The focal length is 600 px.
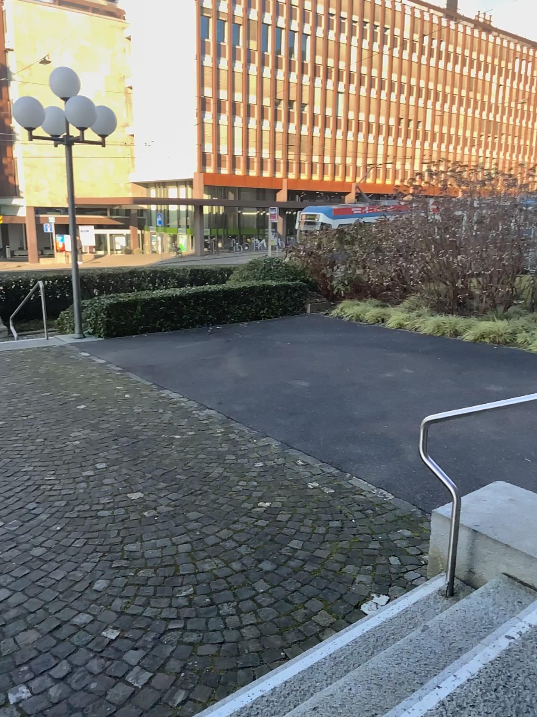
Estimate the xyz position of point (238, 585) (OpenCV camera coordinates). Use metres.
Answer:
(-0.16, 1.29, 3.27)

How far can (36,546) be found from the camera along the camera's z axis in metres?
3.59

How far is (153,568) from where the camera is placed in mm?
3408

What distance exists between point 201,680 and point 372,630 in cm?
79

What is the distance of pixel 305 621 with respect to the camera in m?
2.97

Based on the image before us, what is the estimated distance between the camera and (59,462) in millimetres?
4746

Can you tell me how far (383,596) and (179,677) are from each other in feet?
3.66

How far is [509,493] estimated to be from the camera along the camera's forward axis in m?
3.36

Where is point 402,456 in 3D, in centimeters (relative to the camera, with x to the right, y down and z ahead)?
(112, 88, 495)

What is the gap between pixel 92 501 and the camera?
4.16m

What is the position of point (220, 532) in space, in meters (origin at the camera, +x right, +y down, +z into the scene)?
(-0.30, 1.16, 3.82)

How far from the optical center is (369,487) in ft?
14.6

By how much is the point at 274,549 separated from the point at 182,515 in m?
0.74

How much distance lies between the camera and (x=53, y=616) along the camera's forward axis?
299cm

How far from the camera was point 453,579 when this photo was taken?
121 inches

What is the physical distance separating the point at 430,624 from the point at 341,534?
3.93 ft
